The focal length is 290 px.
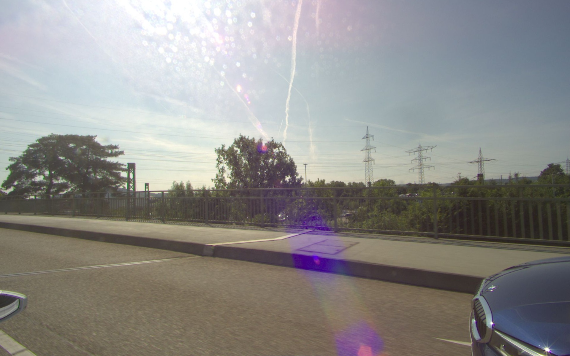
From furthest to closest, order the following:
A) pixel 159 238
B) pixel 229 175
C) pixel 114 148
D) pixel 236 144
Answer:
pixel 229 175 > pixel 236 144 > pixel 114 148 > pixel 159 238

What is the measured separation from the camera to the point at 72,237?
911 centimetres

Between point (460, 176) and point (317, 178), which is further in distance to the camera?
point (317, 178)

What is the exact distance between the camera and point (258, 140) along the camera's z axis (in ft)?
164

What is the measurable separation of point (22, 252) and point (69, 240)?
1.75m

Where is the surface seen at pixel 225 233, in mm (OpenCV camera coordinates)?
(-1621, 1315, 7939)

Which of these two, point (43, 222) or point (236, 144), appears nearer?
point (43, 222)

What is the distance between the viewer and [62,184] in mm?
31879

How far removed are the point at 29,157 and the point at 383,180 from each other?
59.8 metres

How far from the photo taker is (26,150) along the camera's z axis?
30.5 m

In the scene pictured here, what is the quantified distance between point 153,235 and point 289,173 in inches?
1889

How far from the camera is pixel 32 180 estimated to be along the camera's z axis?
3001 centimetres

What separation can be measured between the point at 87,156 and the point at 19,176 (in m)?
7.28

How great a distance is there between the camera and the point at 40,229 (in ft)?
35.9

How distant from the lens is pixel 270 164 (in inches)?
2029

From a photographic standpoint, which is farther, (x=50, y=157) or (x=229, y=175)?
(x=229, y=175)

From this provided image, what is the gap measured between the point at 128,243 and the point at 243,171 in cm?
4769

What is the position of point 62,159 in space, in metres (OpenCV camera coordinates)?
(-23.06, -2.40, 30.16)

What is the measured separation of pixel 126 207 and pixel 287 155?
151 feet

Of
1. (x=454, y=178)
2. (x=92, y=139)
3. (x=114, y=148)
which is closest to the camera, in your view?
(x=454, y=178)

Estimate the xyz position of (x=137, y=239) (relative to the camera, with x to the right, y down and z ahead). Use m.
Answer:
(-3.92, 1.43, 7.73)

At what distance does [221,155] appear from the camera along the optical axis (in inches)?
2212

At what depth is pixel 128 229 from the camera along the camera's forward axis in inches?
354
